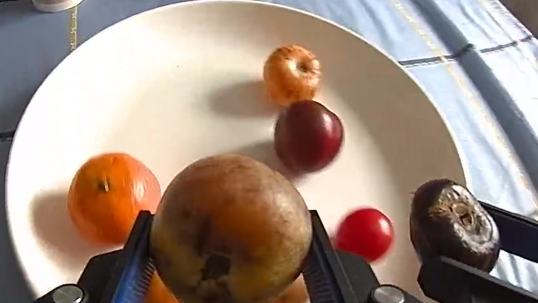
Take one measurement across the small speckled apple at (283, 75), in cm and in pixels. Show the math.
Actual span ~ 3.8 cm
Opposite edges: (262, 81), (320, 67)
Span in pixels = sqrt((320 - 262)**2 + (81 - 67)**2) = 60 px
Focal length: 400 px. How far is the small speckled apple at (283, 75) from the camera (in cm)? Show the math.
Distance = focal length * actual span / span in pixels = 400 * 3.8 / 60 = 25.3 cm
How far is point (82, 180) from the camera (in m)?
0.17
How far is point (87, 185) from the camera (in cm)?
16.8
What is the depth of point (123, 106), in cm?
24.1
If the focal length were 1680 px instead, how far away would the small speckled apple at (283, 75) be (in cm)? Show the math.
Distance = focal length * actual span / span in pixels = 1680 * 3.8 / 60 = 106.4 cm
